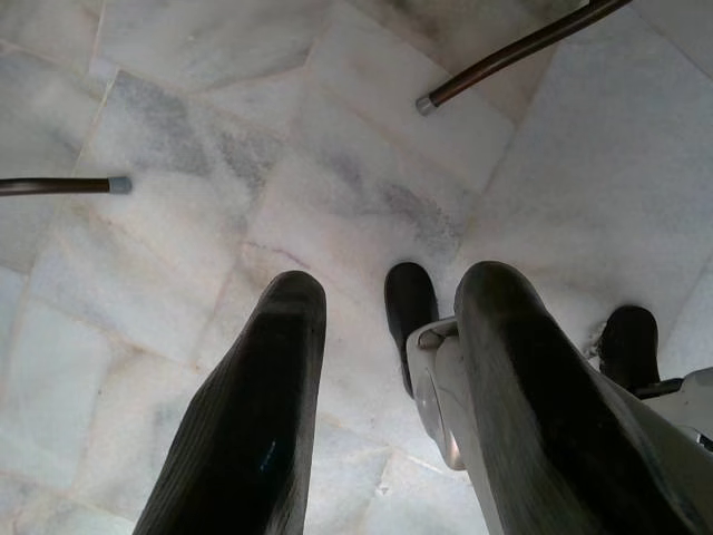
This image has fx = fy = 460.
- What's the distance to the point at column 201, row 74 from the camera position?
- 66.4 cm.
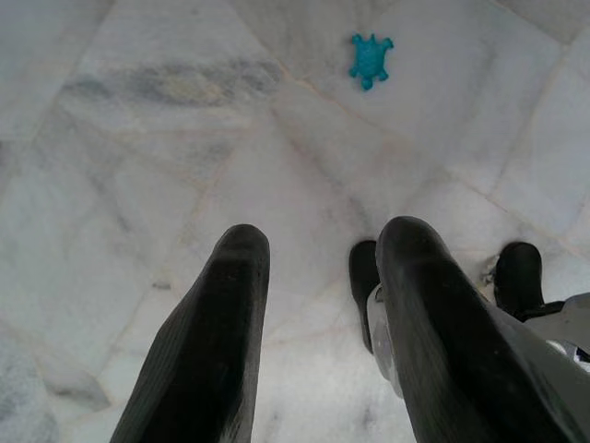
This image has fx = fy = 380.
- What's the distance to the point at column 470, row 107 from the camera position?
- 63.8 cm.
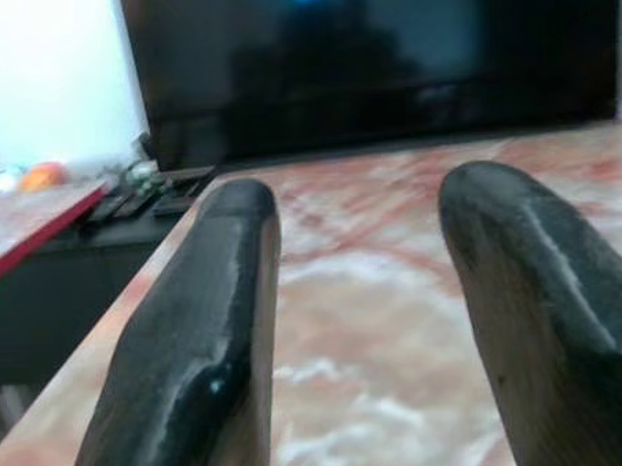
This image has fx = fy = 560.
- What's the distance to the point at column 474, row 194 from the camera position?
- 8.8 cm.
